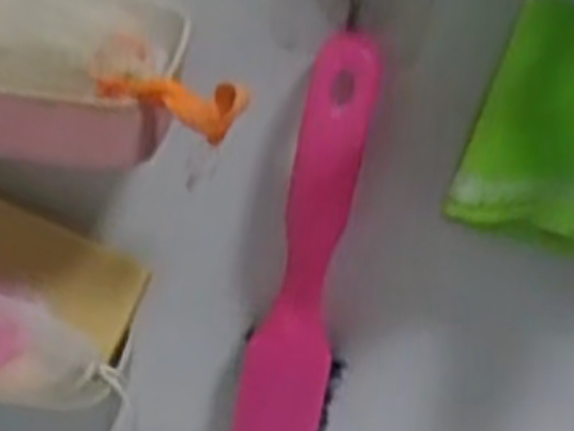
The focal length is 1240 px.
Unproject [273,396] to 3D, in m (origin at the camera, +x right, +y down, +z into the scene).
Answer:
(-0.006, 0.082, 0.566)

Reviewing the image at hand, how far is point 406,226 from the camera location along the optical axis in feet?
1.787

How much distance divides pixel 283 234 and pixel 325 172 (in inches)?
1.23

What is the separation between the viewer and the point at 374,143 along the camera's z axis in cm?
52.2

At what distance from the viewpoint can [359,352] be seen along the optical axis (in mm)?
564

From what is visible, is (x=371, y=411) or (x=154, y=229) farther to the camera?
(x=371, y=411)

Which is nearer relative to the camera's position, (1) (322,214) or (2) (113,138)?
(2) (113,138)

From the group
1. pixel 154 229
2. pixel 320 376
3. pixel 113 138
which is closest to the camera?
pixel 113 138

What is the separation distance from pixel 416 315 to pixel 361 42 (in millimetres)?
135

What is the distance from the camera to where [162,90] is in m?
0.420

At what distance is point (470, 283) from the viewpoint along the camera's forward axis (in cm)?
55.0

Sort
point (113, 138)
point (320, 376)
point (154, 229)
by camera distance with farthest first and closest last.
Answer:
point (320, 376) > point (154, 229) > point (113, 138)

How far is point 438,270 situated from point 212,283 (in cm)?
9.9

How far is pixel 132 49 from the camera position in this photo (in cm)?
43.1

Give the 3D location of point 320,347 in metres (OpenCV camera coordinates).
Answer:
(0.015, 0.059, 0.558)

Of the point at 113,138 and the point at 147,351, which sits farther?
the point at 147,351

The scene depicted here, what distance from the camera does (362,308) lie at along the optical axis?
555 millimetres

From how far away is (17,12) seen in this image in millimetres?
429

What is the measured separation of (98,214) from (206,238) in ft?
0.151

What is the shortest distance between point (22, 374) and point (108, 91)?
12.8cm

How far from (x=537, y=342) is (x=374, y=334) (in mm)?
72

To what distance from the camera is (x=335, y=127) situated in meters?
0.504

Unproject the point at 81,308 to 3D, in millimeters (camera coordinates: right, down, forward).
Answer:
(-95, 44, 572)
